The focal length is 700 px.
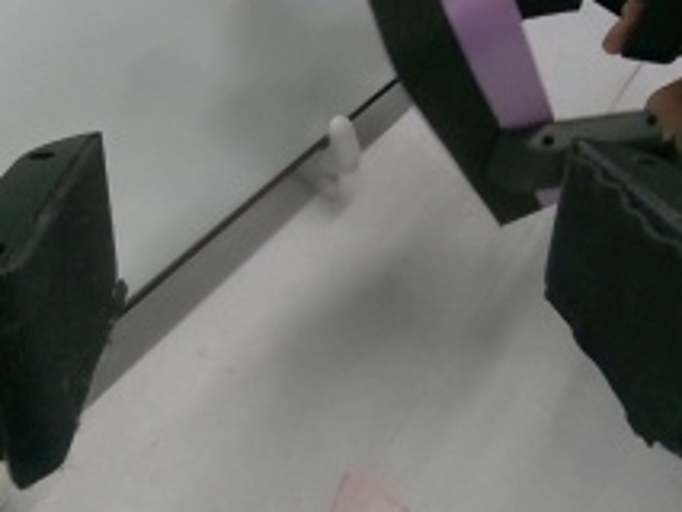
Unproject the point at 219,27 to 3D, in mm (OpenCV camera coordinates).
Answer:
(-38, -70, 210)

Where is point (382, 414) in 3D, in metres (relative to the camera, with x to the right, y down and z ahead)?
(0.014, 0.054, 0.240)

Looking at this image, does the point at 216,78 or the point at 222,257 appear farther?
the point at 222,257

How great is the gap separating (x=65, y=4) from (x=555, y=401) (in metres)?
0.218

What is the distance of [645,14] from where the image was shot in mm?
223

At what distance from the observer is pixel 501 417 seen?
25.8 centimetres

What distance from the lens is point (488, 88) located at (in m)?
0.172

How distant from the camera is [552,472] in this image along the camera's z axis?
0.830 feet

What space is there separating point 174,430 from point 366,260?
0.343ft

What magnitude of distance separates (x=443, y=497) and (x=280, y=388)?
6.4 cm

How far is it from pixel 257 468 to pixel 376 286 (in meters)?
0.089

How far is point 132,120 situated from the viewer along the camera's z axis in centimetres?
18.8

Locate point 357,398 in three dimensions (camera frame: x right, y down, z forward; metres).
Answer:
(0.005, 0.049, 0.240)

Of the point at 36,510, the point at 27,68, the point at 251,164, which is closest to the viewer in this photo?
the point at 27,68

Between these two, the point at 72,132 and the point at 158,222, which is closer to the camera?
the point at 72,132

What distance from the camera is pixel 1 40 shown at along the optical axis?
154mm

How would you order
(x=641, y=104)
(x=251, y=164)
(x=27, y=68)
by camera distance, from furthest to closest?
(x=641, y=104)
(x=251, y=164)
(x=27, y=68)

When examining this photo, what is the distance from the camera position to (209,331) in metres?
0.233

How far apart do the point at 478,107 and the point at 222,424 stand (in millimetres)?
121

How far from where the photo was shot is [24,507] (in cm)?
18.1

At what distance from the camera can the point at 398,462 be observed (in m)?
0.232

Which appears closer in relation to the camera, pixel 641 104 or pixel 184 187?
pixel 184 187

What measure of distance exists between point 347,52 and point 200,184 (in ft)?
0.301
